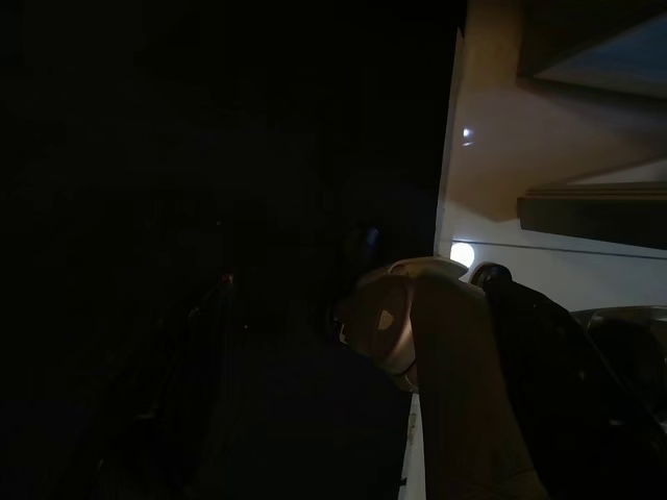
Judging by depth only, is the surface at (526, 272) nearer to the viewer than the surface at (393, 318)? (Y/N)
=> N
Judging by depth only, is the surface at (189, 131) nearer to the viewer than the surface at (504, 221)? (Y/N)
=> Y
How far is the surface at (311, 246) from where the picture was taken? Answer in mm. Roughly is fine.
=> 633 mm
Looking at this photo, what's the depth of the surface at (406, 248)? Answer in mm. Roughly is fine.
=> 656 mm
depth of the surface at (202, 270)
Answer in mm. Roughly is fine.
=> 616 mm
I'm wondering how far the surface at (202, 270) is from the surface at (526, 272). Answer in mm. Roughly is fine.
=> 522 mm
